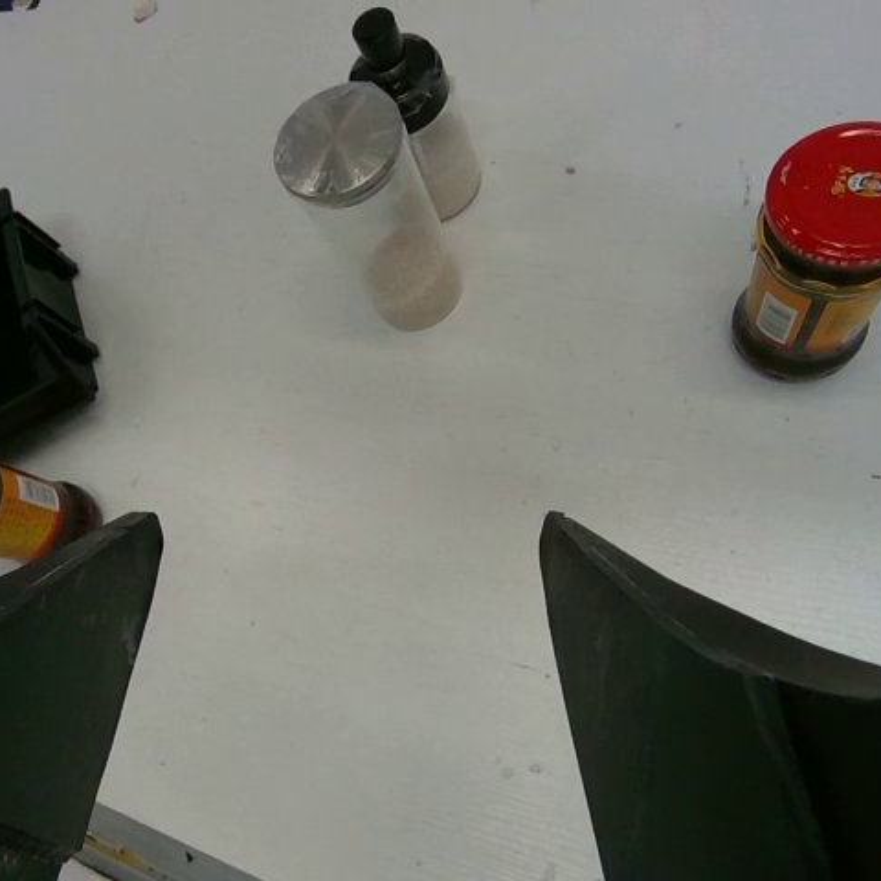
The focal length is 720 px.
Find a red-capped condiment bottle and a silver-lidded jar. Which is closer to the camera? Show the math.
Red-capped condiment bottle: pixel (861, 193), depth ≈ 28.6 cm
Silver-lidded jar: pixel (344, 156), depth ≈ 35.4 cm
Compare the depths: 28.6 < 35.4
Closer to the camera: red-capped condiment bottle
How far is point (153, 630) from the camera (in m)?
0.481
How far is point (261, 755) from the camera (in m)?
0.431
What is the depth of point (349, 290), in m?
0.514
